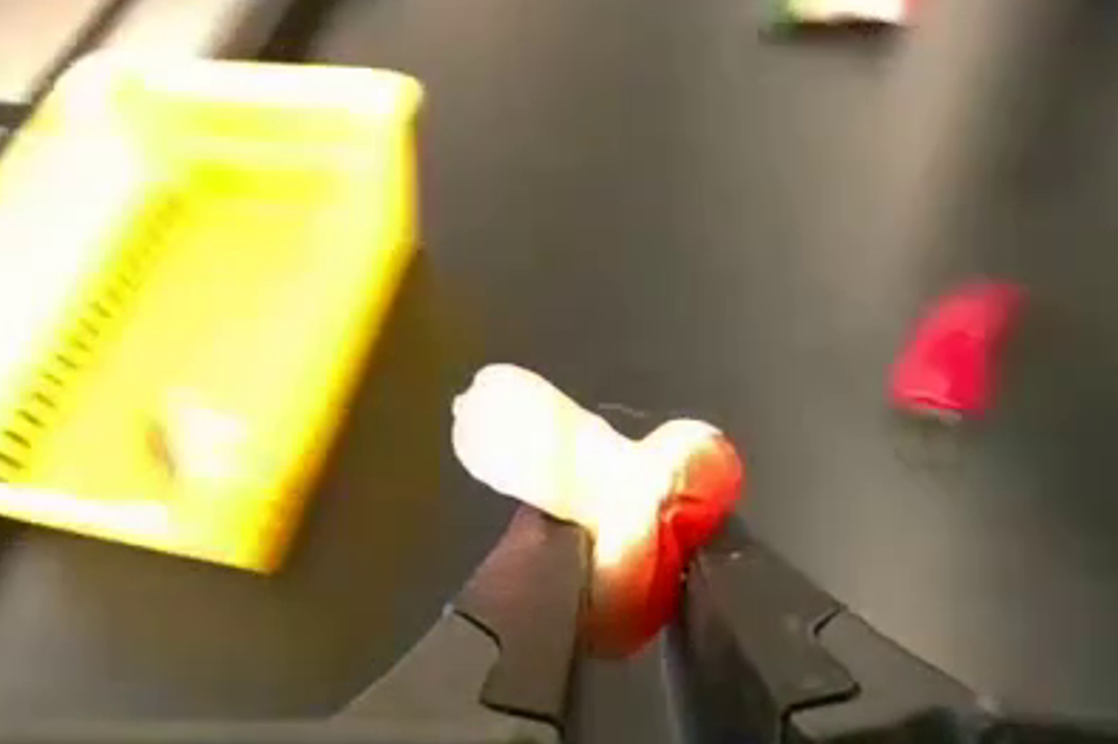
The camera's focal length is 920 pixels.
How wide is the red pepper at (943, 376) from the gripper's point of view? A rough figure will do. roughly 22 millimeters
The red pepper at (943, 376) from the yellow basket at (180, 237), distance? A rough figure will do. roughly 250 millimeters
